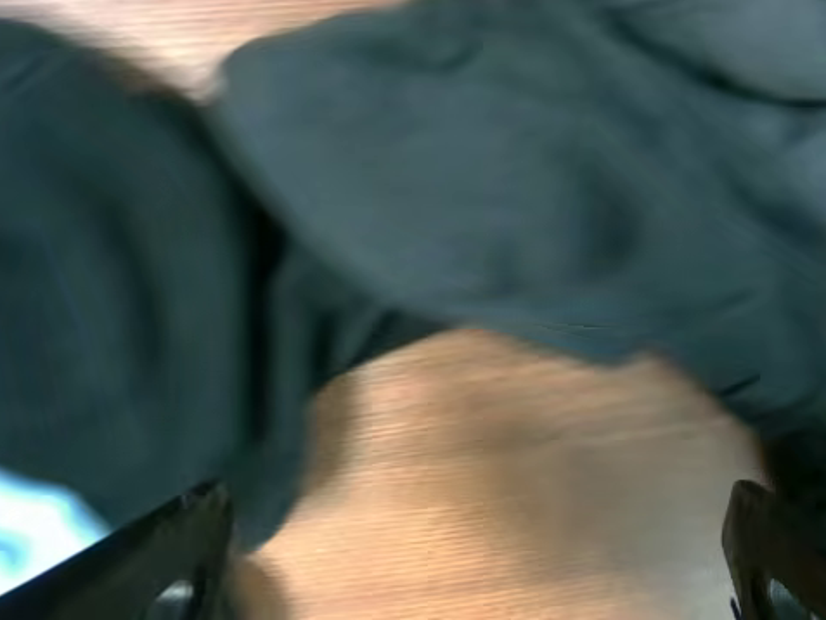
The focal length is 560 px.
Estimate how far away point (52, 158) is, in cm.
14.3
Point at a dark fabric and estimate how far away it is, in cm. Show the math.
Position in the image: (146, 328)
Opposite edges: (49, 481), (200, 127)
Apparent size = sqrt((200 - 49)^2 + (481 - 127)^2) = 385 px
True size: about 10.6 cm
Distance = focal length * true size / apparent size = 560 * 10.6 / 385 = 15.4 cm
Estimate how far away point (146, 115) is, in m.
0.15
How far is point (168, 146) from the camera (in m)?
0.15
